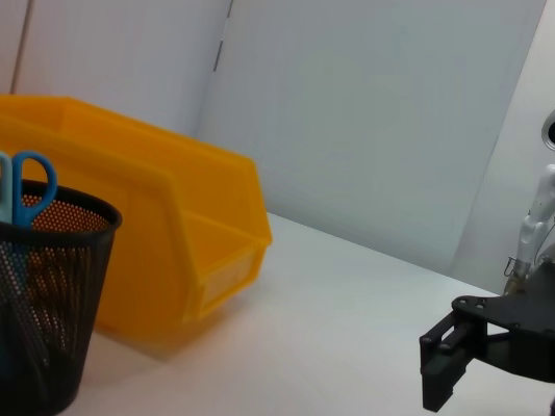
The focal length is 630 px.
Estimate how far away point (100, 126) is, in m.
0.545
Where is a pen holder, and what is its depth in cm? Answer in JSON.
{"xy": [43, 316], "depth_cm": 30.6}
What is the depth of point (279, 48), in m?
0.865
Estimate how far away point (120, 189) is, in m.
0.407
